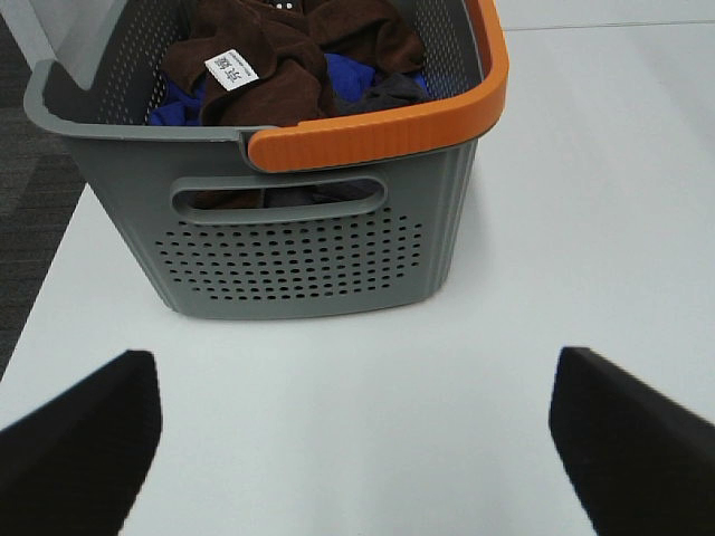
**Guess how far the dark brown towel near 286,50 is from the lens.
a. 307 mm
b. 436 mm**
b

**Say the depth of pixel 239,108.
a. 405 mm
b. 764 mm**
a

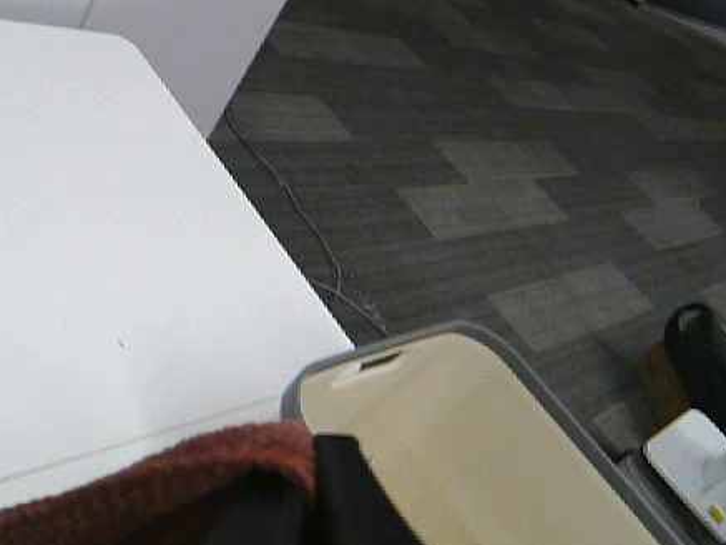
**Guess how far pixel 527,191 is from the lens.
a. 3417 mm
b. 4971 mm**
a

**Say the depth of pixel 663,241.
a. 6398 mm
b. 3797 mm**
b

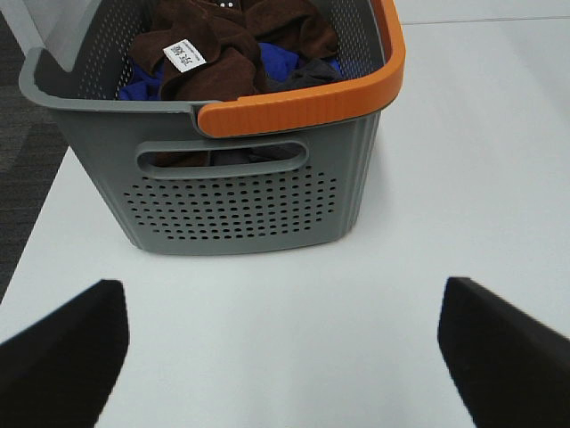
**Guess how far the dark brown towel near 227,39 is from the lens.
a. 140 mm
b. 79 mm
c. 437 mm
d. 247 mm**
c

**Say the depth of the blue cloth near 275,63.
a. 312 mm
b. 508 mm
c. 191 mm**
b

